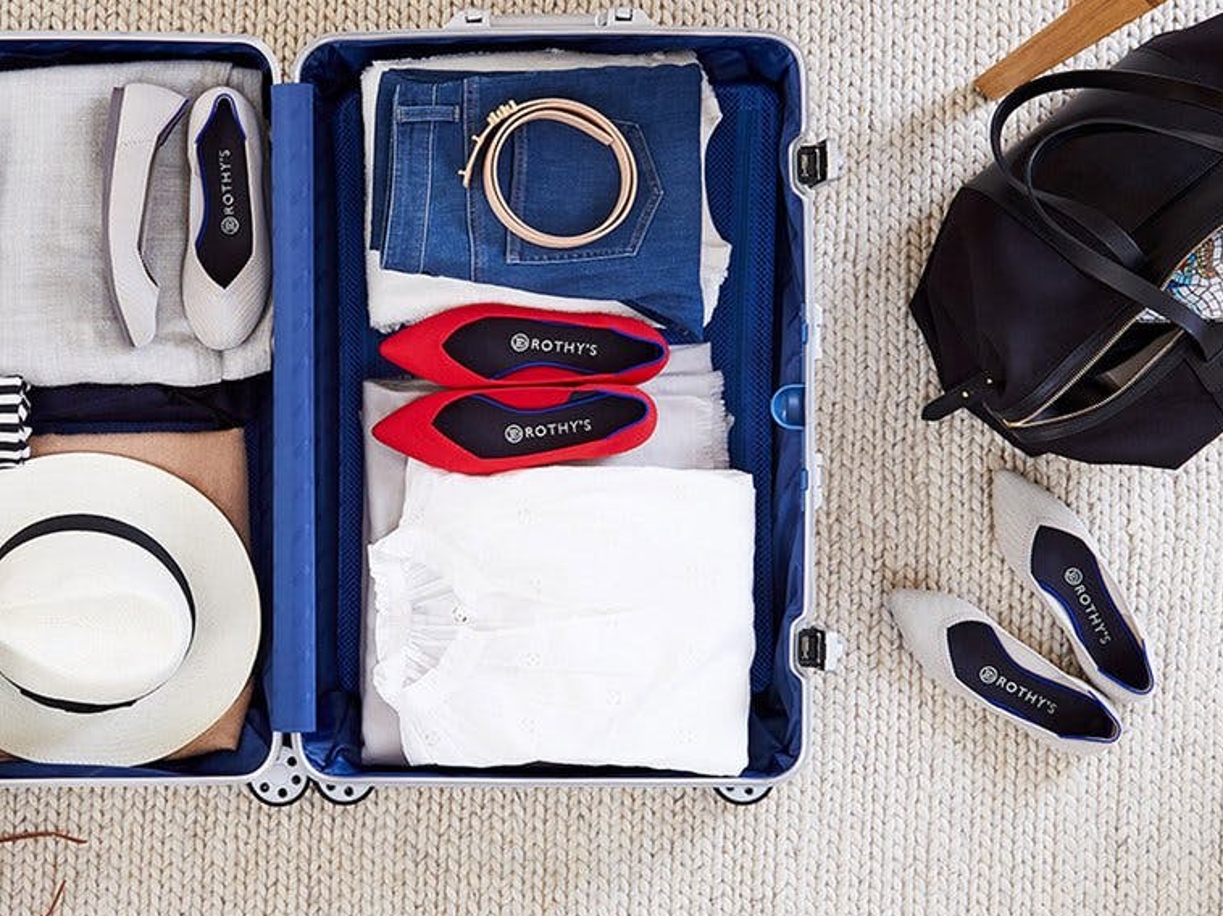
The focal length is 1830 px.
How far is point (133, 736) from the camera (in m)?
1.644
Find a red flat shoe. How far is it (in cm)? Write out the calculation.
Position in the image: (526, 349)
Opposite edges: (381, 345), (665, 349)
Apparent size = sqrt((665 - 381)**2 + (349 - 345)**2) = 284 px
Physical size ~ 25.3 cm
Depth = focal length * physical size / apparent size = 1830 * 25.3 / 284 = 163.0 cm
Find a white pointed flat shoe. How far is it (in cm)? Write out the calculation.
Position in the image: (225, 220)
Opposite edges: (225, 87), (225, 349)
Apparent size = 349 - 87 = 262 px
Physical size ~ 23.2 cm
Depth = focal length * physical size / apparent size = 1830 * 23.2 / 262 = 162.0 cm
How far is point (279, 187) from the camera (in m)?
1.586
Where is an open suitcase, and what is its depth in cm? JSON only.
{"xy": [342, 355], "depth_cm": 172.6}
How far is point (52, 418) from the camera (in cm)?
167.3
